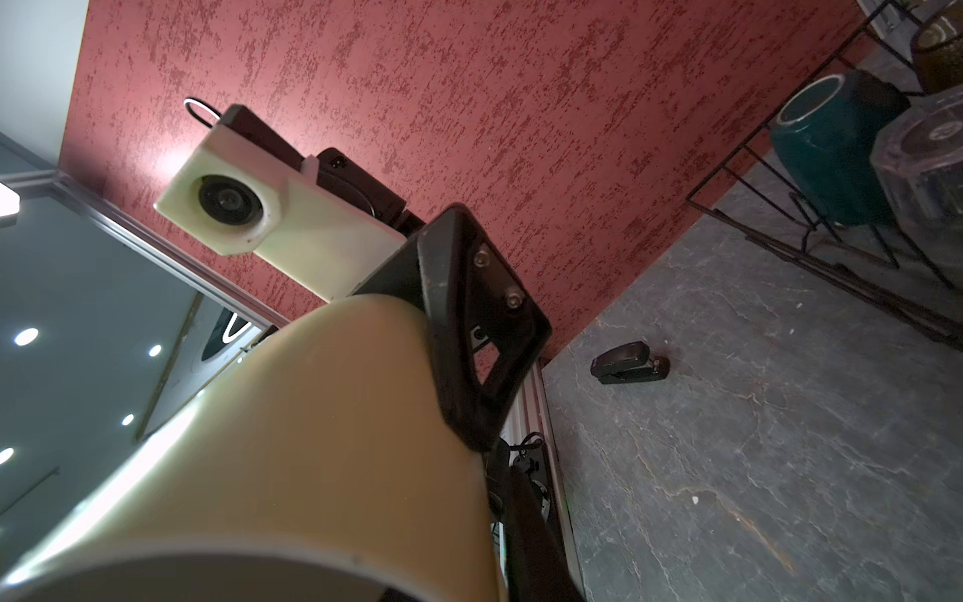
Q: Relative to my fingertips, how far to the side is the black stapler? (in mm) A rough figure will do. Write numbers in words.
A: One hundred ninety-seven millimetres to the right.
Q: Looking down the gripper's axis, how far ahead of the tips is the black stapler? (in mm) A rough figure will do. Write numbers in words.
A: Two hundred ninety-nine millimetres.
